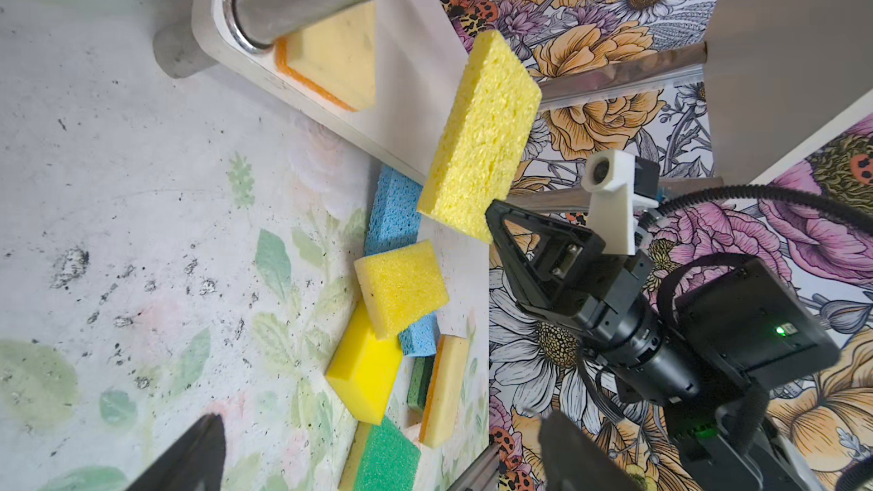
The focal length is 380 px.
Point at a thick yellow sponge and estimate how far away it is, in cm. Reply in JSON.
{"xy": [496, 101], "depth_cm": 25.8}
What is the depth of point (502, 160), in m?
0.276
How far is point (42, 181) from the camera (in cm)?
16.3
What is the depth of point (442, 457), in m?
0.532
